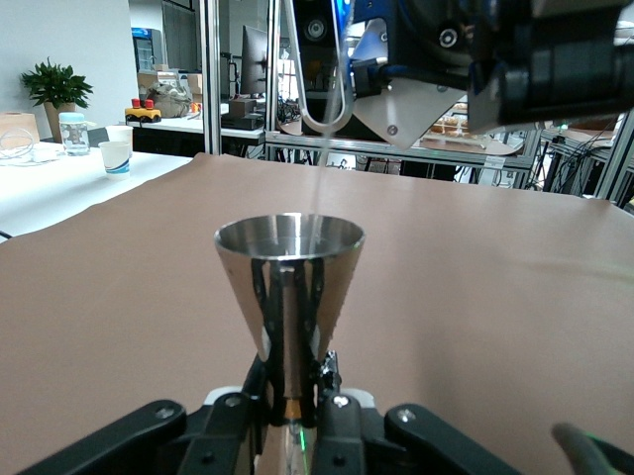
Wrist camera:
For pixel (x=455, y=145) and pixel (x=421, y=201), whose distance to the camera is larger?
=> pixel (x=455, y=145)
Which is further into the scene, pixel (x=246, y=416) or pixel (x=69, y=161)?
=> pixel (x=69, y=161)
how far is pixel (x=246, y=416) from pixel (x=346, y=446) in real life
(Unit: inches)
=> 1.4
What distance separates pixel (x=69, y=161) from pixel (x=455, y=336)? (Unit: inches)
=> 43.5
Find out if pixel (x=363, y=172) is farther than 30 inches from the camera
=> yes
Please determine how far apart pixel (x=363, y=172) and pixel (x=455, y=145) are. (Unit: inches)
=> 33.5
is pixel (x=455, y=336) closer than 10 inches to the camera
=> no
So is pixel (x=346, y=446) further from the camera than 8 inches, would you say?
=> no
